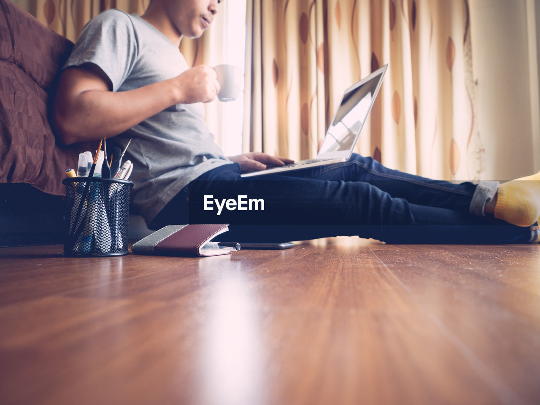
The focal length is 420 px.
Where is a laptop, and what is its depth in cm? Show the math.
Pixel: (341, 125)
Opposite edges: (250, 176), (387, 65)
Size in pixels = √((387 - 250)² + (176 - 65)²) = 176 px
Physical size ≈ 37.0 cm
Distance from the camera = focal length × physical size / size in pixels = 420 × 37.0 / 176 = 88.3 cm
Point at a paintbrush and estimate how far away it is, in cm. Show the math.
Pixel: (105, 162)
Opposite edges: (104, 138), (106, 178)
Size in pixels = √((106 - 104)² + (178 - 138)²) = 40 px
Physical size ≈ 5.2 cm
Distance from the camera = focal length × physical size / size in pixels = 420 × 5.2 / 40 = 54.6 cm
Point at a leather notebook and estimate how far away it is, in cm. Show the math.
Pixel: (183, 241)
Opposite edges: (131, 247), (233, 248)
Size in pixels = √((233 - 131)² + (248 - 247)²) = 102 px
Physical size ≈ 13.1 cm
Distance from the camera = focal length × physical size / size in pixels = 420 × 13.1 / 102 = 53.9 cm
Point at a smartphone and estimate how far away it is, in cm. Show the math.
Pixel: (267, 246)
Opposite edges: (240, 246), (293, 245)
Size in pixels = √((293 - 240)² + (246 - 245)²) = 53 px
Physical size ≈ 8.2 cm
Distance from the camera = focal length × physical size / size in pixels = 420 × 8.2 / 53 = 65.0 cm
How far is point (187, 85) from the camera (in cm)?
72.3
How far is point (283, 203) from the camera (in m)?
0.706
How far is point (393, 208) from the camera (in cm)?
71.6
